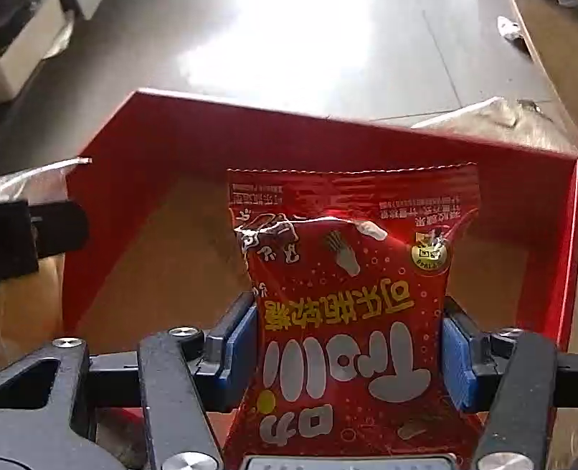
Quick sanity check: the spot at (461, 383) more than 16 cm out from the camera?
no
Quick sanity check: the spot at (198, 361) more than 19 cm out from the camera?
no
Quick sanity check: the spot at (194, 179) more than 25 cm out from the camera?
yes
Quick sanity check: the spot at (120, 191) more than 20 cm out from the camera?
yes
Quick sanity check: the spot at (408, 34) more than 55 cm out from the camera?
yes
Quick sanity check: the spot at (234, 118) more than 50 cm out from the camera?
no
